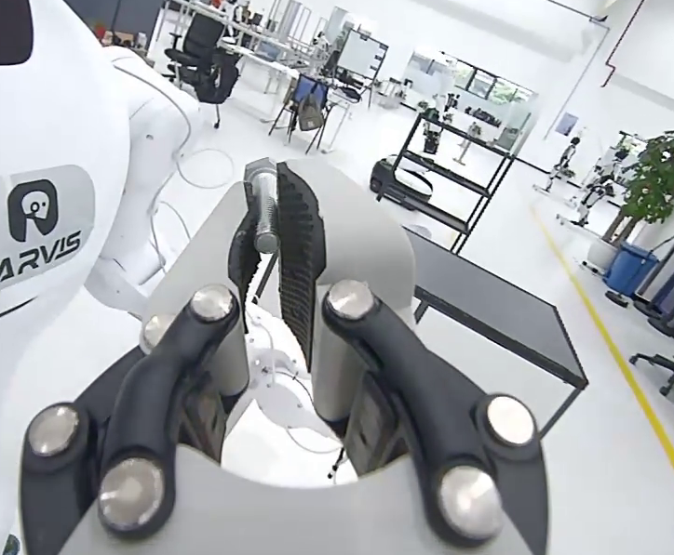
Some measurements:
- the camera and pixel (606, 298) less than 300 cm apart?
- no
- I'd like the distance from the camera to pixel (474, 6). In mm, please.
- about 5893 mm
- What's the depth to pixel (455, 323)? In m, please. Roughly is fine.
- about 1.03 m
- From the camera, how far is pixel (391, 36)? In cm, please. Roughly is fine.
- about 614 cm
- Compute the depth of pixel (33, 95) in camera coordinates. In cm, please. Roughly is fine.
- about 22 cm
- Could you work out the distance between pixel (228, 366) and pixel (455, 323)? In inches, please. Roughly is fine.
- about 39 in
